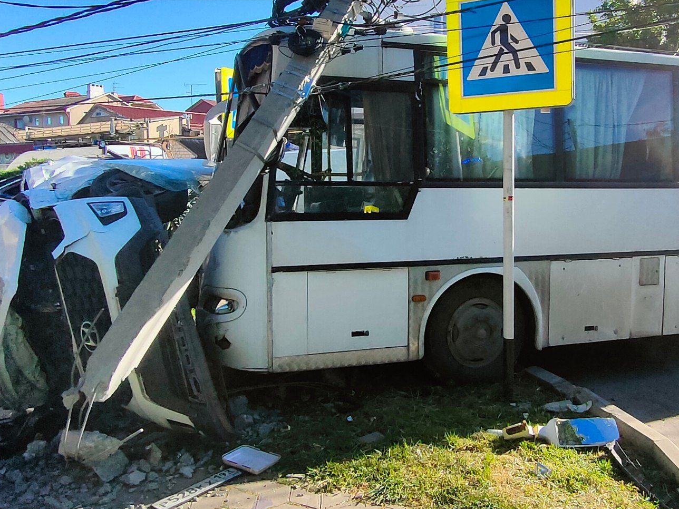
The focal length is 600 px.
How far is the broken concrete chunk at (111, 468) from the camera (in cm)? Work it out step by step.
Opposite edges: (95, 473), (126, 456)
True size ≈ 22.8 cm
Size in pixels = sqrt((126 - 95)^2 + (473 - 456)^2) = 35 px
Depth = focal length * true size / size in pixels = 600 * 22.8 / 35 = 390.9 cm
